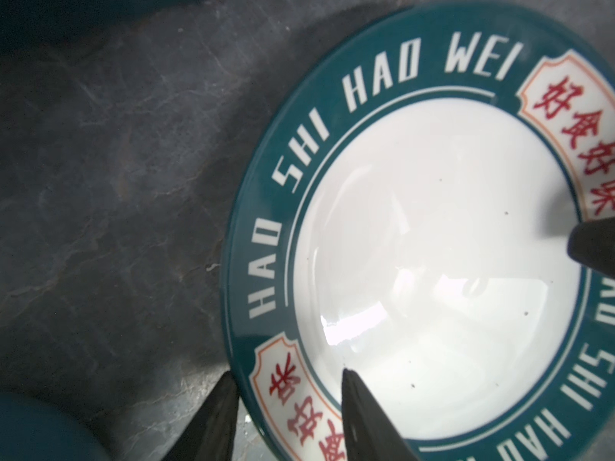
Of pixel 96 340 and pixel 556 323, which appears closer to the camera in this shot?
pixel 96 340

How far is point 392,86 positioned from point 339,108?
23 millimetres

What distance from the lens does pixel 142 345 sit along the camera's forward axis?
0.107m

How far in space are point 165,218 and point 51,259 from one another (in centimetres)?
4.6

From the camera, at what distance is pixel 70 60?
0.094 meters

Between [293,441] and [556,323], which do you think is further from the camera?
[556,323]

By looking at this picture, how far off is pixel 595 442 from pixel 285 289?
0.156 meters

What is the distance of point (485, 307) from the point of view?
0.128 m

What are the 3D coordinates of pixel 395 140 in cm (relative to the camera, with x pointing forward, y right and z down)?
(11.0, 3.6, -3.5)

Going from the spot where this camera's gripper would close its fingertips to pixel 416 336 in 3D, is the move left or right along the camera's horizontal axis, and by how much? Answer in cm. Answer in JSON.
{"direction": "right", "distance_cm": 5.7}

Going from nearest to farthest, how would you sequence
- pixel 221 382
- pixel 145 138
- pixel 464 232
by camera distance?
pixel 221 382 < pixel 145 138 < pixel 464 232

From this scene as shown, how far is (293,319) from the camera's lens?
107mm

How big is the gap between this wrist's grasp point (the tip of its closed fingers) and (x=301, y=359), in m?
0.015

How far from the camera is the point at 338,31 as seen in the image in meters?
0.116

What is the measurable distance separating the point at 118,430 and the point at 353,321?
0.370ft

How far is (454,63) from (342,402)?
4.97 inches

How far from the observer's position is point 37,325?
9.7 cm

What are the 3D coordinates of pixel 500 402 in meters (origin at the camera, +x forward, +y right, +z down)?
(0.130, 0.093, 0.078)

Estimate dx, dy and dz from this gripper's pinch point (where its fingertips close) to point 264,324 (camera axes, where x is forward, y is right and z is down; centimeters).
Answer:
(0.5, -1.0, -1.8)

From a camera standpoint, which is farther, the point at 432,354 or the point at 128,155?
the point at 432,354

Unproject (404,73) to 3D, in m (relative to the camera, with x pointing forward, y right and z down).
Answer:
(0.102, 0.037, -0.056)

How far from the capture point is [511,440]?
0.412ft

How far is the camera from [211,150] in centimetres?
10.9

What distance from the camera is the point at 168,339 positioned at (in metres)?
0.109

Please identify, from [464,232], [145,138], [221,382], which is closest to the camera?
[221,382]

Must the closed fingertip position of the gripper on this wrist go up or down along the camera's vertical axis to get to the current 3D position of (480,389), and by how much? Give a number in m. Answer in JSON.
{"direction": "down", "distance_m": 0.020}

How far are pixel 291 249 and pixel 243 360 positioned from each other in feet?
0.140
